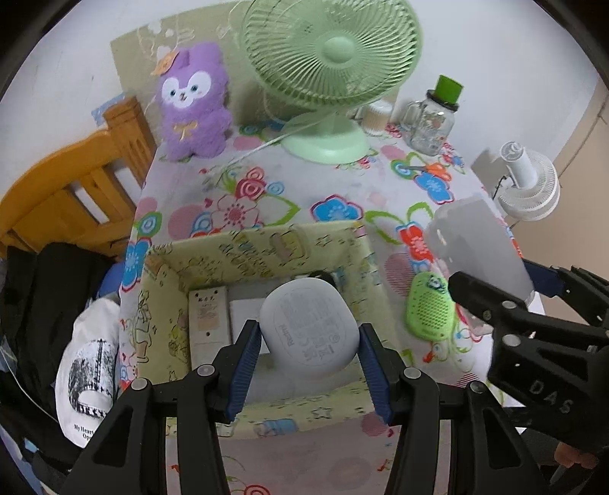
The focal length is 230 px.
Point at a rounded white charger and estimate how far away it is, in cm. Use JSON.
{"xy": [309, 329], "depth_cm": 10.5}
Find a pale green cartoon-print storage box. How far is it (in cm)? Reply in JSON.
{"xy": [180, 267], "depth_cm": 20.0}
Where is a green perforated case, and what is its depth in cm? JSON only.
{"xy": [430, 316], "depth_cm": 25.7}
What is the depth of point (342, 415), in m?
0.129
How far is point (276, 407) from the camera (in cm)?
16.1
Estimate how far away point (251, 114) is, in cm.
41.2
